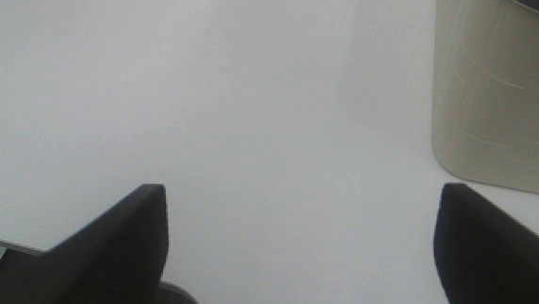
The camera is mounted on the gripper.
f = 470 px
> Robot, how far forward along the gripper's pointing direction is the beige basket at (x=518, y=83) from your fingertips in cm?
16.3
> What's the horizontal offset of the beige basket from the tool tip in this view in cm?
right: 13.3
